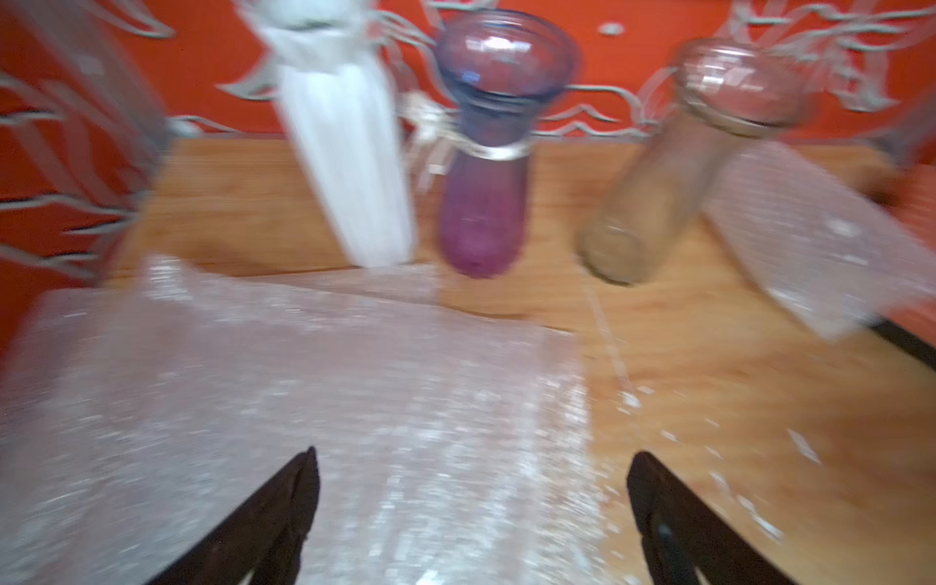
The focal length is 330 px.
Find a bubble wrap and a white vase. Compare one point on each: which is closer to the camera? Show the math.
Bubble wrap: pixel (817, 244), depth: about 33.4 cm
White vase: pixel (336, 108), depth: about 21.4 cm
Comparison: 21.4 < 33.4
Closer: white vase
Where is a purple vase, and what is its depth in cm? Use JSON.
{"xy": [505, 55], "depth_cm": 24.1}
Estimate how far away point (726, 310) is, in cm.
38.8
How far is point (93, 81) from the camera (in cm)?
38.5
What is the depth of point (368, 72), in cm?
21.1
